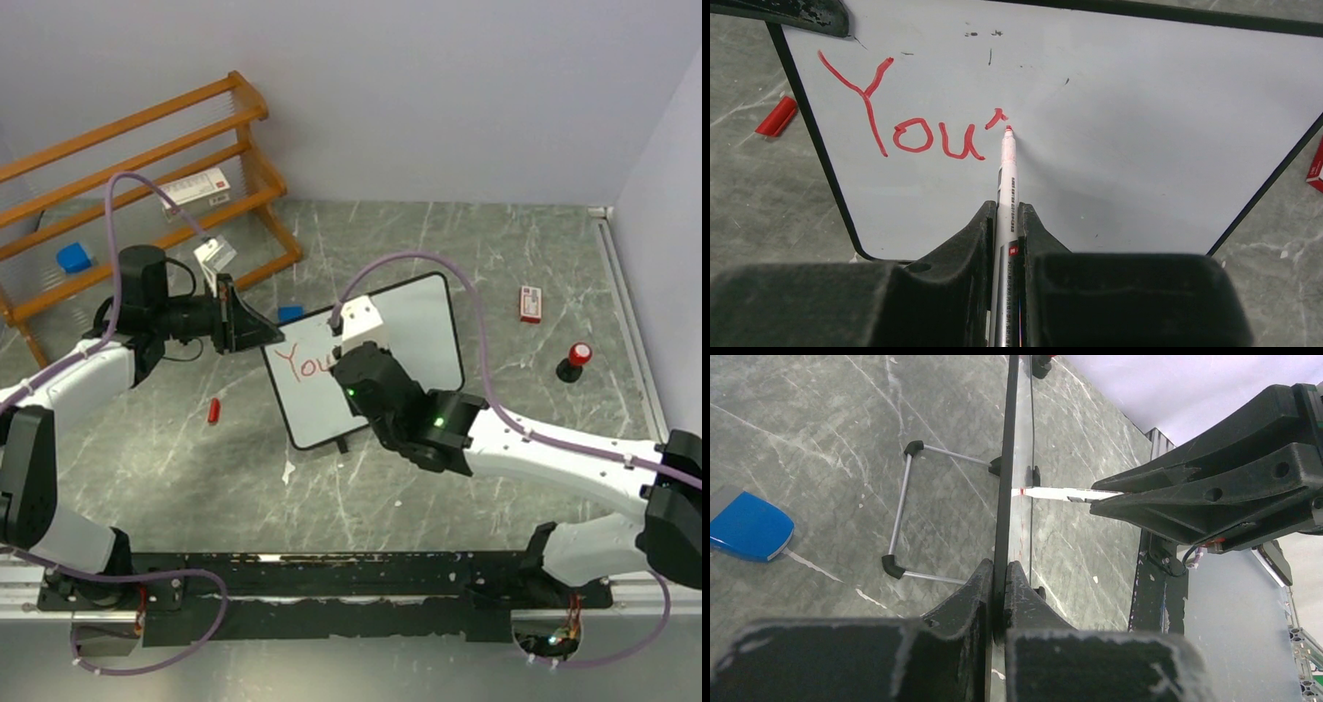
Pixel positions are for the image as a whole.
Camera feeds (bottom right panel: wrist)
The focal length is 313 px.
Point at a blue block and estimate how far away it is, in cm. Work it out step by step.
Pixel: (750, 528)
Edges: (738, 556), (764, 500)
Span in pixels = √((764 − 738)² + (556 − 500)²) = 62 px
True span ≈ 4.5 cm
Depth = focal length × true span / span in pixels = 313 × 4.5 / 62 = 22.7 cm
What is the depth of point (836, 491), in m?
0.286
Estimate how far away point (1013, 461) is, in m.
0.156
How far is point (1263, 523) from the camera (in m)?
0.188
